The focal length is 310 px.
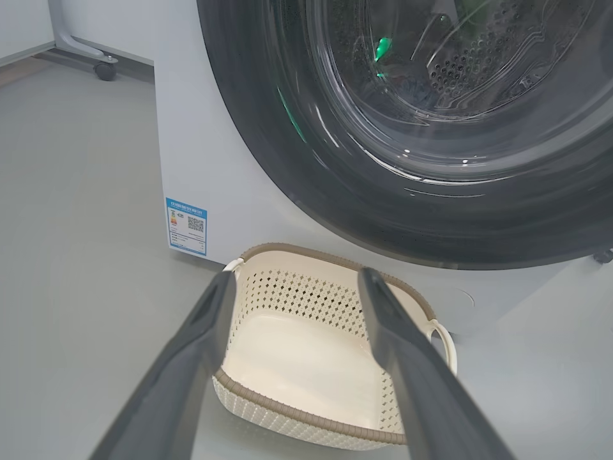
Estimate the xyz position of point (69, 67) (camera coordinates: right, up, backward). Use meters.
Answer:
(-0.635, 0.437, -0.778)

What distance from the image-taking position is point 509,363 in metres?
0.54

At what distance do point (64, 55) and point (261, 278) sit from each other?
834 mm

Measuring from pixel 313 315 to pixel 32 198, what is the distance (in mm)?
506

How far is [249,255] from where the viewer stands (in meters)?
0.39

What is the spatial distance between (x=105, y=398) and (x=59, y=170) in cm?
42.9

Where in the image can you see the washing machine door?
(457, 216)

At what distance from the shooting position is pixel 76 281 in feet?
1.41

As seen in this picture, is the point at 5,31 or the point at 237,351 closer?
the point at 237,351

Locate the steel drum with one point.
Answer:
(457, 70)

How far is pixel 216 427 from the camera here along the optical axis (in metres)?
0.36

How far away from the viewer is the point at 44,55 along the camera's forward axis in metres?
0.75

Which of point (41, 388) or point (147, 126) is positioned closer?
point (41, 388)

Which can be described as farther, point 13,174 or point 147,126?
point 147,126

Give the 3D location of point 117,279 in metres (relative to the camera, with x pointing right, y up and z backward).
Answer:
(-0.278, -0.074, -0.450)

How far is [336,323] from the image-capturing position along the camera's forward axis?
18.93 inches

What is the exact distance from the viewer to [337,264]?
16.67 inches

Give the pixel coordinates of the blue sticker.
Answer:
[186,226]

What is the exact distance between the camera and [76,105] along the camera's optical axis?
68.7 cm

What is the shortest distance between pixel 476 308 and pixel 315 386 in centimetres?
26.1
